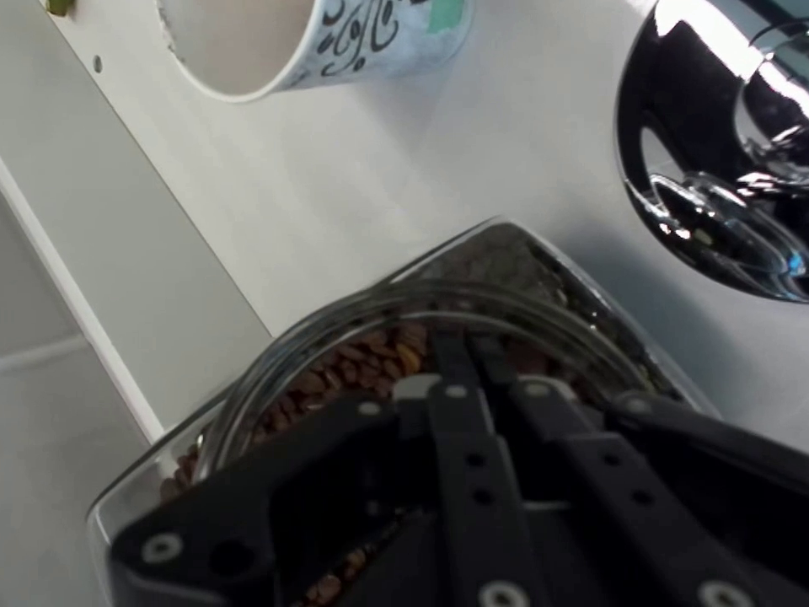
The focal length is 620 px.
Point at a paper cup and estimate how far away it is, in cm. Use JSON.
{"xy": [257, 47], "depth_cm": 24.7}
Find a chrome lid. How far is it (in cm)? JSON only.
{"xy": [747, 136], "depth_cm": 20.9}
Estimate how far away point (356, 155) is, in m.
0.341
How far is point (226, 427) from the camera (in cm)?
16.7
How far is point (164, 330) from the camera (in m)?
0.385
